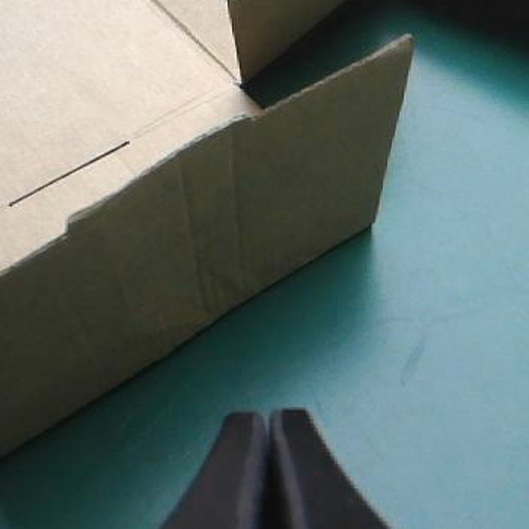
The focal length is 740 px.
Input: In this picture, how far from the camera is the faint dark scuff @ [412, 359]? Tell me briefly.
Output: Depth: 28.0 centimeters.
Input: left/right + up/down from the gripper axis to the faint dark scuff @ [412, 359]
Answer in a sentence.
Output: It's 5.7 centimeters to the right and 5.9 centimeters down in the gripper's frame.
